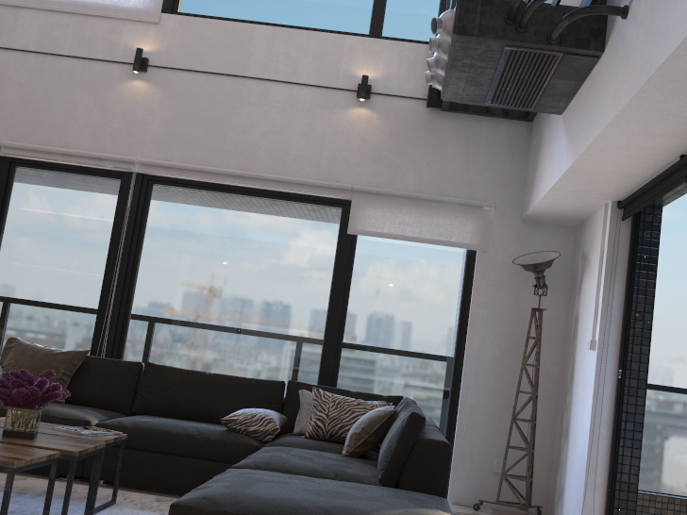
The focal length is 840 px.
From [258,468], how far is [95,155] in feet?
10.9

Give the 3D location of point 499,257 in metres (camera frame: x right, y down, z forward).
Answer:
(1.13, 0.00, 6.03)

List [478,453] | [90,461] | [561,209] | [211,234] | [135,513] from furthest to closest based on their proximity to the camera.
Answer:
[211,234]
[478,453]
[561,209]
[90,461]
[135,513]

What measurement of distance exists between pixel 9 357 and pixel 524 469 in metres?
3.53

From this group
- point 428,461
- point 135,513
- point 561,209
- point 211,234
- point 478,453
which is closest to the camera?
point 428,461

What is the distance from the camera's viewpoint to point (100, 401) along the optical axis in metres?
5.51

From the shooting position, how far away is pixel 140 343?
20.3 ft

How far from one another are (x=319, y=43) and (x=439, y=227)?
5.48 feet

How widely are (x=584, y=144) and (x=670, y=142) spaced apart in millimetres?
441

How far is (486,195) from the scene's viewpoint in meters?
6.10

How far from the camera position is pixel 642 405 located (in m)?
4.88

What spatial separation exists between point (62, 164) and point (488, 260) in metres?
3.26

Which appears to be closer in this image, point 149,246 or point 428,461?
point 428,461

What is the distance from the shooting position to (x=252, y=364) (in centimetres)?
611

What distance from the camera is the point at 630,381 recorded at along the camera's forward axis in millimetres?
4905

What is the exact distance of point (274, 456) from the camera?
4.07m

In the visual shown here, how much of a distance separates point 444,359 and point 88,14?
12.3 ft

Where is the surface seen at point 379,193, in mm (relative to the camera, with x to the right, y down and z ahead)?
(268, -468, 6132)

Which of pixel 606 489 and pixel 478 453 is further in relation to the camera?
pixel 478 453

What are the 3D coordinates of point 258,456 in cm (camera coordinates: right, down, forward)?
(-41, 96, 409)

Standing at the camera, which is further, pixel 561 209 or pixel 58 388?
pixel 561 209

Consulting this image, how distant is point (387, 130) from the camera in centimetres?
620

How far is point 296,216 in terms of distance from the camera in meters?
6.24
